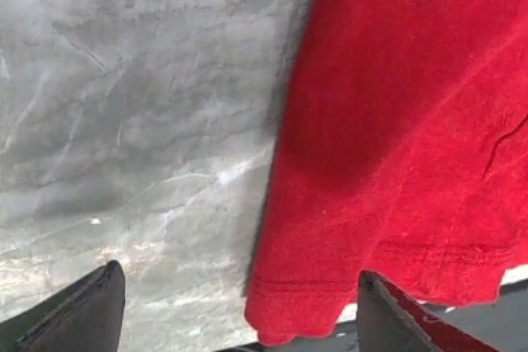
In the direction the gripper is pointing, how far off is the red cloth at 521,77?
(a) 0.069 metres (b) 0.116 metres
a
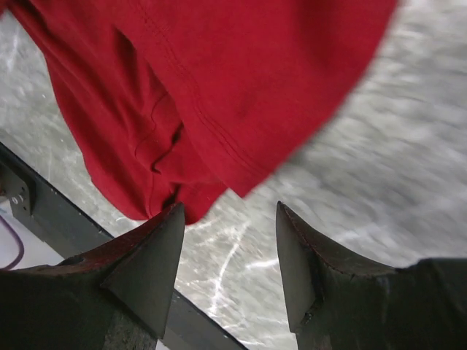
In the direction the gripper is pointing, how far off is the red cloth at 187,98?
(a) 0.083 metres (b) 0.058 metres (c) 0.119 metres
b
